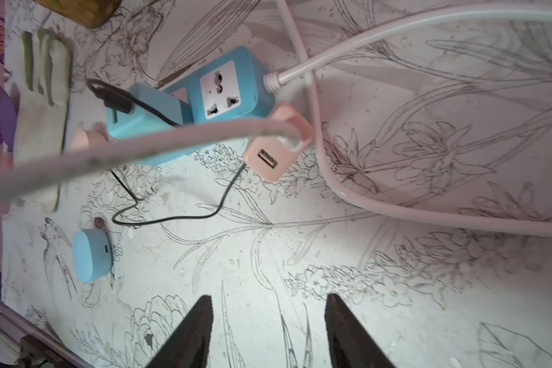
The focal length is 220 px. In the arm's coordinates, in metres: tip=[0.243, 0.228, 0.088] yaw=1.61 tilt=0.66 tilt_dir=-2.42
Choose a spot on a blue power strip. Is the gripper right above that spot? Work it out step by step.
Blue power strip: at (229, 91)
Going straight down, the gripper lands at: (315, 259)
Error right in the picture ≈ -0.056 m
Error up in the picture ≈ 0.119 m
Picture right, in the arm's axes = (cos(yaw), sin(yaw)) = (cos(1.61), sin(1.61)) = (-0.039, 0.999)
Picture up, in the arm's axes = (-sin(yaw), cos(yaw)) = (-0.999, -0.039)
Move = error right × picture right + error up × picture up = -0.056 × (-0.039, 0.999) + 0.119 × (-0.999, -0.039) = (-0.117, -0.061) m
Target = tip + move = (0.243, 0.228) + (-0.117, -0.061) = (0.126, 0.167) m
Distance to move = √((-0.117)² + (-0.061)²) = 0.132 m
Lined up (within 0.02 m)? 0.132 ≥ 0.02, so no
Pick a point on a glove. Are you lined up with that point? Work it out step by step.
Glove: at (43, 107)
Going straight down, the gripper lands at: (315, 259)
Error right in the picture ≈ -0.413 m
Error up in the picture ≈ 0.167 m
Picture right, in the arm's axes = (cos(yaw), sin(yaw)) = (cos(1.61), sin(1.61)) = (-0.039, 0.999)
Picture up, in the arm's axes = (-sin(yaw), cos(yaw)) = (-0.999, -0.039)
Move = error right × picture right + error up × picture up = -0.413 × (-0.039, 0.999) + 0.167 × (-0.999, -0.039) = (-0.151, -0.419) m
Target = tip + move = (0.243, 0.228) + (-0.151, -0.419) = (0.092, -0.191) m
Distance to move = √((-0.151)² + (-0.419)²) = 0.445 m
Lined up (within 0.02 m)? 0.445 ≥ 0.02, so no
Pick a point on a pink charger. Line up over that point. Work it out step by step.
Pink charger: at (270, 157)
Going straight down, the gripper lands at: (315, 259)
Error right in the picture ≈ -0.015 m
Error up in the picture ≈ 0.068 m
Picture right, in the arm's axes = (cos(yaw), sin(yaw)) = (cos(1.61), sin(1.61)) = (-0.039, 0.999)
Picture up, in the arm's axes = (-sin(yaw), cos(yaw)) = (-0.999, -0.039)
Move = error right × picture right + error up × picture up = -0.015 × (-0.039, 0.999) + 0.068 × (-0.999, -0.039) = (-0.067, -0.018) m
Target = tip + move = (0.243, 0.228) + (-0.067, -0.018) = (0.176, 0.210) m
Distance to move = √((-0.067)² + (-0.018)²) = 0.069 m
Lined up before moving (within 0.02 m)? 0.069 ≥ 0.02, so no
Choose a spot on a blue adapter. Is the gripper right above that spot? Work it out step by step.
Blue adapter: at (162, 105)
Going straight down, the gripper lands at: (315, 259)
Error right in the picture ≈ -0.093 m
Error up in the picture ≈ 0.105 m
Picture right, in the arm's axes = (cos(yaw), sin(yaw)) = (cos(1.61), sin(1.61)) = (-0.039, 0.999)
Picture up, in the arm's axes = (-sin(yaw), cos(yaw)) = (-0.999, -0.039)
Move = error right × picture right + error up × picture up = -0.093 × (-0.039, 0.999) + 0.105 × (-0.999, -0.039) = (-0.101, -0.097) m
Target = tip + move = (0.243, 0.228) + (-0.101, -0.097) = (0.142, 0.131) m
Distance to move = √((-0.101)² + (-0.097)²) = 0.140 m
Lined up (within 0.02 m)? 0.140 ≥ 0.02, so no
